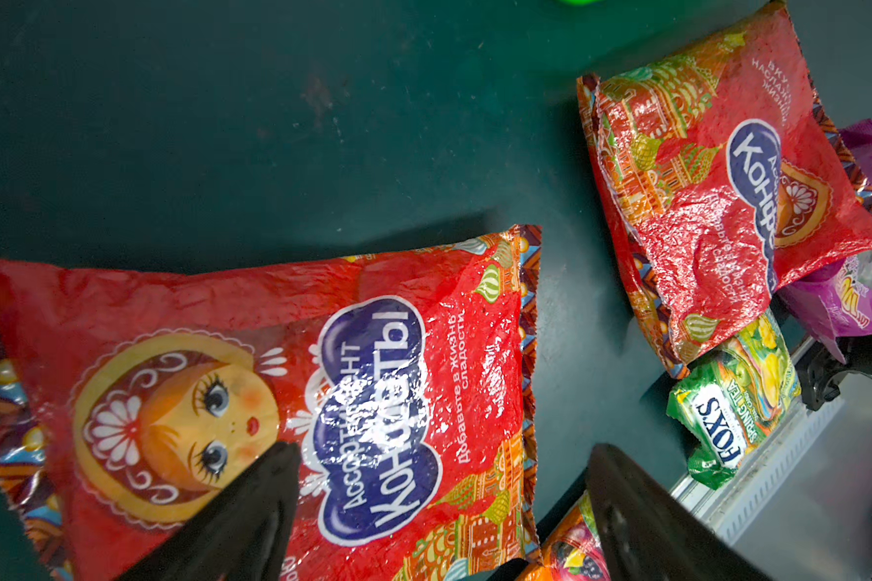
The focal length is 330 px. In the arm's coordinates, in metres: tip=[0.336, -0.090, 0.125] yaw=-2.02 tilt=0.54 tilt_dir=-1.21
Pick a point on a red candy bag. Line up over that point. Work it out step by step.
Red candy bag: at (732, 205)
Where the gripper would land: (393, 382)
Error right in the image ≈ 0.230 m
Error up in the image ≈ 0.083 m
Image right, in the arm's axes = (cos(yaw), sin(yaw)) = (cos(-2.02), sin(-2.02)) = (-0.434, -0.901)
Image up, in the arm's axes = (-sin(yaw), cos(yaw)) = (0.901, -0.434)
Move = error right × image right + error up × image up = 0.230 × (-0.434, -0.901) + 0.083 × (0.901, -0.434) = (-0.025, -0.243) m
Target = tip + move = (0.336, -0.090) + (-0.025, -0.243) = (0.311, -0.333) m
Length of the move = √((-0.025)² + (-0.243)²) = 0.244 m
Lined up to begin with (within 0.02 m)? 0.244 ≥ 0.02, so no
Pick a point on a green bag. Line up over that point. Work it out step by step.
Green bag: at (739, 389)
Where the gripper would land: (393, 382)
Error right in the image ≈ 0.328 m
Error up in the image ≈ -0.066 m
Image right, in the arm's axes = (cos(yaw), sin(yaw)) = (cos(-2.02), sin(-2.02)) = (-0.434, -0.901)
Image up, in the arm's axes = (-sin(yaw), cos(yaw)) = (0.901, -0.434)
Move = error right × image right + error up × image up = 0.328 × (-0.434, -0.901) + (-0.066) × (0.901, -0.434) = (-0.202, -0.267) m
Target = tip + move = (0.336, -0.090) + (-0.202, -0.267) = (0.134, -0.357) m
Length of the move = √((-0.202)² + (-0.267)²) = 0.335 m
Lined up to begin with (within 0.02 m)? 0.335 ≥ 0.02, so no
